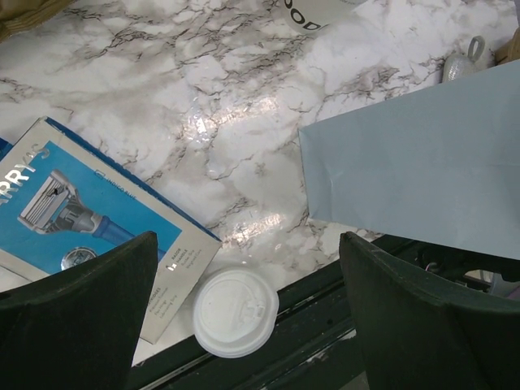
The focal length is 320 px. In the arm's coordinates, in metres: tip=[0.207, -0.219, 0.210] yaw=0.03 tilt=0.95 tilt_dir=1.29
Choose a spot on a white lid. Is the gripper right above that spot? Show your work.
White lid: at (236, 308)
Where the gripper would land: (186, 220)
Offset right in the image: about 0.056 m
Offset up in the image: about -0.097 m
Image right, in the arm's axes = (cos(yaw), sin(yaw)) = (cos(0.03), sin(0.03)) = (1.000, 0.030)
Image up, in the arm's axes = (-sin(yaw), cos(yaw)) = (-0.030, 1.000)
Move = offset right * image right + offset up * image up = 0.056 * (1.000, 0.030) + (-0.097) * (-0.030, 1.000) = (0.059, -0.095) m
New position = tip + move = (0.207, -0.219) + (0.059, -0.095) = (0.266, -0.314) m
Distance to move = sqrt(0.059^2 + (-0.095)^2) = 0.112 m
Lined up (within 0.02 m)? 0.112 >= 0.02, so no
